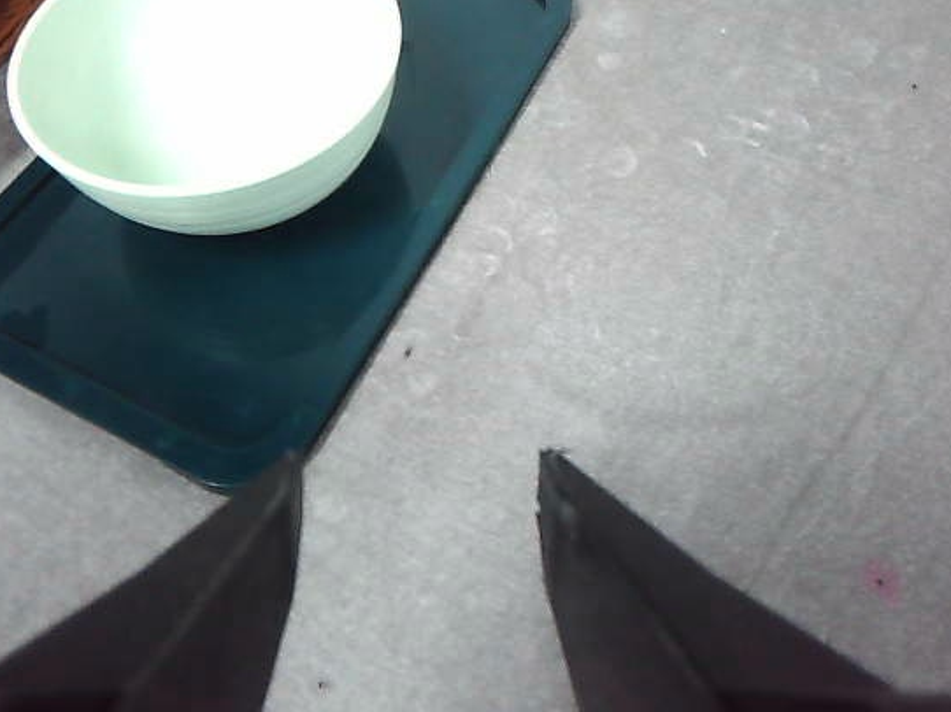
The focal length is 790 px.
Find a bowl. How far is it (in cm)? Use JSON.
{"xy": [200, 79], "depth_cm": 31.9}
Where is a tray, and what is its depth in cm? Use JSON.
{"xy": [216, 351], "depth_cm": 27.7}
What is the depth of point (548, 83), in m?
0.34
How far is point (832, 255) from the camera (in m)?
0.29
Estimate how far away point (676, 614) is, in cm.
7.9
